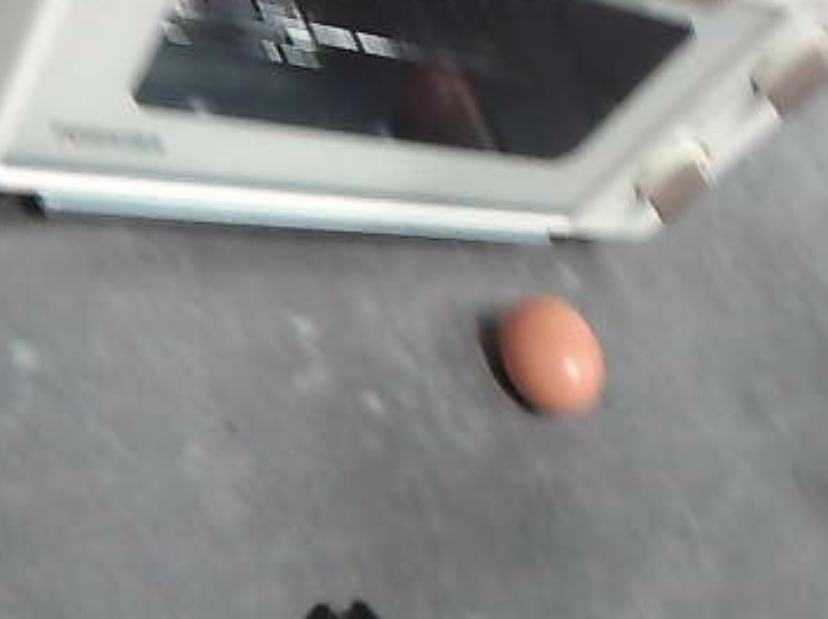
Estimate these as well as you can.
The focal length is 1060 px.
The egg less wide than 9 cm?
yes

